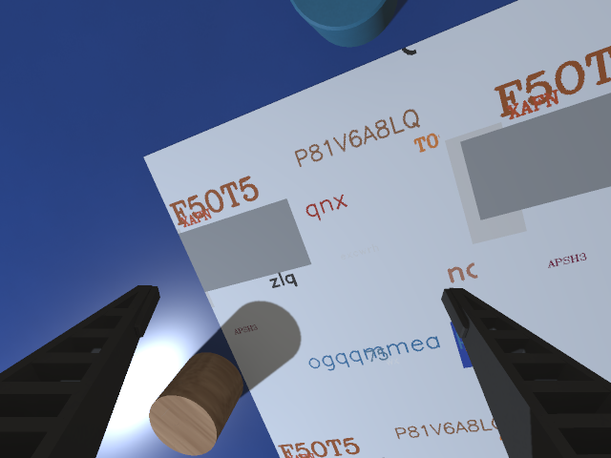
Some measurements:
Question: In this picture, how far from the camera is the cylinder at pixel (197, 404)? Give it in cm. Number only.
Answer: 18.8

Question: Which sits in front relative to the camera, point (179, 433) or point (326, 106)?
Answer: point (326, 106)

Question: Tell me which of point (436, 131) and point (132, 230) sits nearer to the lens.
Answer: point (436, 131)

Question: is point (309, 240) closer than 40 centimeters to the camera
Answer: Yep

